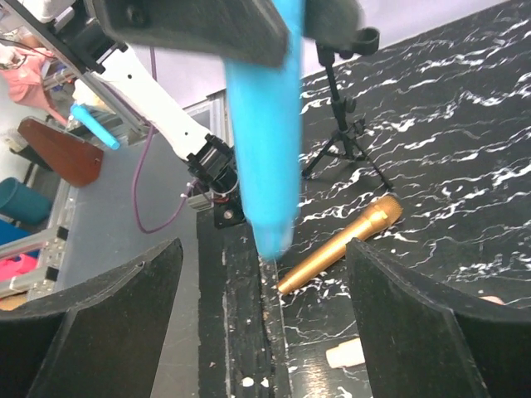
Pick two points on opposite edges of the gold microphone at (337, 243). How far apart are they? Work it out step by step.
True size ≈ 22.6 cm
Opposite edges: (279, 283), (397, 203)
Size in pixels = √((397 - 279)² + (283 - 203)²) = 143 px
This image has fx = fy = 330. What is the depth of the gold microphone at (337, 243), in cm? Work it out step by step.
Distance = focal length × true size / size in pixels = 330 × 22.6 / 143 = 52.2 cm
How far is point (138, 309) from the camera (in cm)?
9.8
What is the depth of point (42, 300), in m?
0.077
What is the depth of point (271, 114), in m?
0.137
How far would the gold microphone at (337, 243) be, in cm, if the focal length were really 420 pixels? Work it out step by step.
Distance = focal length × true size / size in pixels = 420 × 22.6 / 143 = 66.4 cm
